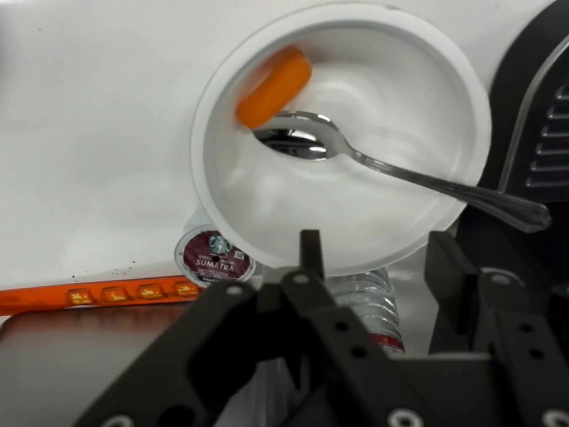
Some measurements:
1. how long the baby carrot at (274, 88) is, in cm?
5.1 centimetres.
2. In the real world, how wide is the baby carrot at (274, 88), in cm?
1.8 centimetres.
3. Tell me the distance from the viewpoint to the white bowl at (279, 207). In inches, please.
11.5 inches.
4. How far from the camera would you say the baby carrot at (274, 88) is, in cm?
23.9 centimetres.
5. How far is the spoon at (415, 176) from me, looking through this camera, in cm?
26.2 centimetres.
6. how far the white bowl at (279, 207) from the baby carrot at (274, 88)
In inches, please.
3.3 inches.
